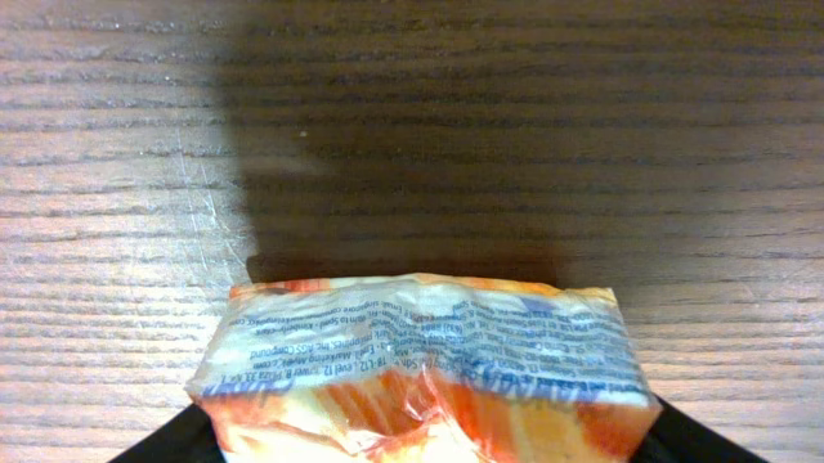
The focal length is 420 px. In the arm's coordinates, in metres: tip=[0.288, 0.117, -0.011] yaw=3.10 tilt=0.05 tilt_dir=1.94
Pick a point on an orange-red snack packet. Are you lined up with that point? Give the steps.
Orange-red snack packet: pixel (421, 367)
Going straight down, the gripper lands at: (407, 369)
Gap right in the image ≈ 0.002 m
Gap up in the image ≈ 0.027 m
Image right, in the arm's axes = (cos(yaw), sin(yaw)) = (cos(3.10), sin(3.10)) = (-0.999, 0.042)
Image up, in the arm's axes = (-sin(yaw), cos(yaw)) = (-0.042, -0.999)
Move = gap right × image right + gap up × image up = 0.002 × (-0.999, 0.042) + 0.027 × (-0.042, -0.999) = (-0.003, -0.027) m
New position = tip + move = (0.288, 0.117) + (-0.003, -0.027) = (0.285, 0.090) m
Length of the move = √((-0.003)² + (-0.027)²) = 0.027 m
Lined up (within 0.02 m)? 0.027 ≥ 0.02, so no
